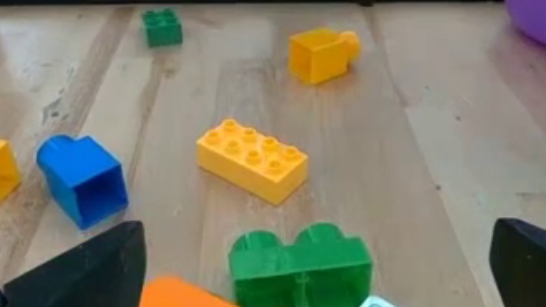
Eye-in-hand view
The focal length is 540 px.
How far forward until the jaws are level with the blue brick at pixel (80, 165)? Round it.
Looks like 18 cm.
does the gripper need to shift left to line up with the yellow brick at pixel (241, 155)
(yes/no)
yes
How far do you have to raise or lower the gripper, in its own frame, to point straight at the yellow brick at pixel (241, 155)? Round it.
It's 6 cm down in the gripper's frame.
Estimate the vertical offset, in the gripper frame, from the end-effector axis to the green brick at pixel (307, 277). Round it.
You'd move 8 cm down.
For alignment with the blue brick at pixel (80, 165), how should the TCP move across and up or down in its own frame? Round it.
Go 11 cm to the left and 6 cm down.
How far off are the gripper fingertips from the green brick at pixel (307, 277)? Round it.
14 cm.
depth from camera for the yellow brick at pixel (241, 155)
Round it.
32 cm from the camera.
